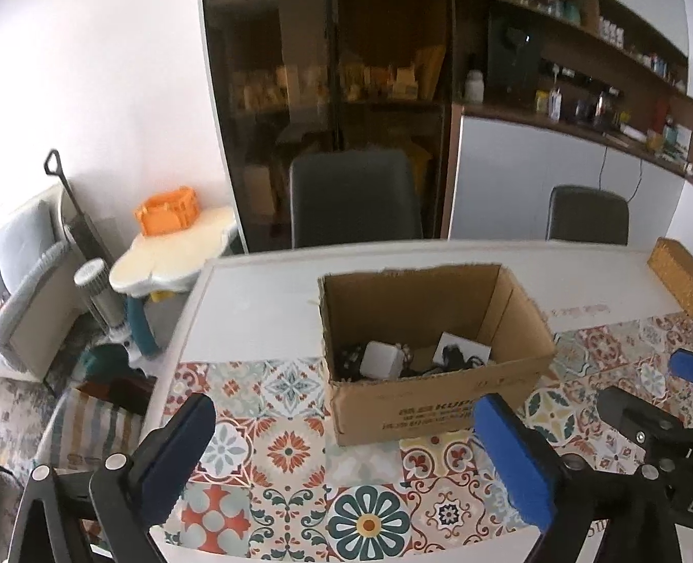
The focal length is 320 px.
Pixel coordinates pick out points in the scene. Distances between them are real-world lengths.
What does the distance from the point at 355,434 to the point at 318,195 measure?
73.6 cm

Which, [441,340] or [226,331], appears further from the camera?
[226,331]

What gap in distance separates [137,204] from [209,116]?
0.65 metres

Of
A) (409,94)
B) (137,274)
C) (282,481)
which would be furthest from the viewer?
(137,274)

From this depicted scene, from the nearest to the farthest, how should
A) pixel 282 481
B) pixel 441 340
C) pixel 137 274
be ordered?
pixel 282 481 < pixel 441 340 < pixel 137 274

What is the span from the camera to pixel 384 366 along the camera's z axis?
36.0cm

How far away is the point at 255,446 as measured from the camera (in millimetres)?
350

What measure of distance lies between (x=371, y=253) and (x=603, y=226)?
71.3 cm

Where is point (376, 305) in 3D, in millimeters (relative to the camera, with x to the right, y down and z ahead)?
(37, 29, 392)

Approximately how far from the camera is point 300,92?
1.00 m

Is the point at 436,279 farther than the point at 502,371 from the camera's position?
Yes

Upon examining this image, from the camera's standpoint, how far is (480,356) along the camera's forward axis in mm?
401

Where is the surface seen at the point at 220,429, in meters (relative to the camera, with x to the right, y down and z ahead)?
(-0.171, 0.196, 0.367)

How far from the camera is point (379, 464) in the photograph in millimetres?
328

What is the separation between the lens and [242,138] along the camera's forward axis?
1082 mm

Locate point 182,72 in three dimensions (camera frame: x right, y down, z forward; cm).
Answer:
(-75.0, -99.0, 107.9)

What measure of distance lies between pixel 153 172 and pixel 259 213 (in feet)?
2.29

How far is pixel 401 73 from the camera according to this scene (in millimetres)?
1018

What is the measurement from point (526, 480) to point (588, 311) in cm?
61.5

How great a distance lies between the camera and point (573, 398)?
0.36 m

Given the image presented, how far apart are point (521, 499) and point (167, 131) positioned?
1708 mm

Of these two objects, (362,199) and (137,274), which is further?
(137,274)

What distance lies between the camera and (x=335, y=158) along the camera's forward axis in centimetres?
89.2
